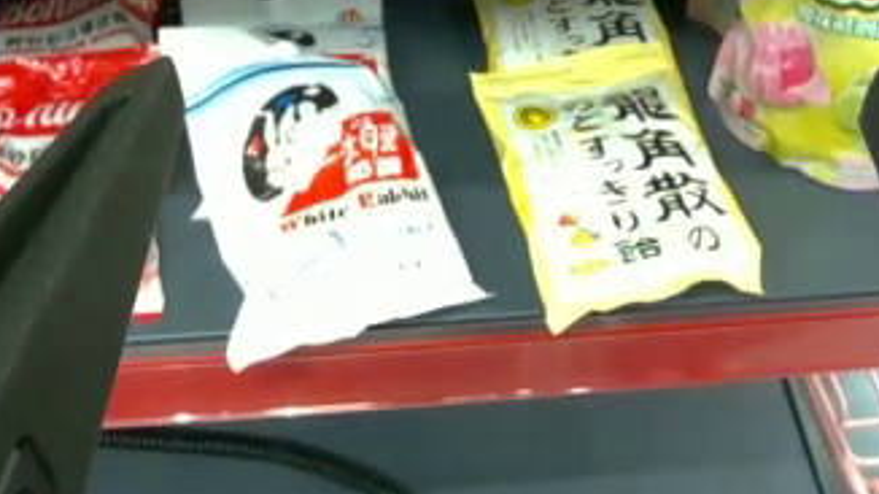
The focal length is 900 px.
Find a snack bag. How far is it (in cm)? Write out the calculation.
Location: (621, 198)
Edge pixels: (519, 215), (707, 155)
Apparent size = sqrt((707 - 519)^2 + (215 - 155)^2) = 197 px
Physical size ≈ 11.7 cm
Depth = focal length * physical size / apparent size = 900 * 11.7 / 197 = 53.5 cm
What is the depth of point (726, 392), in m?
0.83
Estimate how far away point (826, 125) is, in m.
0.52
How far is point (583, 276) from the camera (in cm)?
46.6
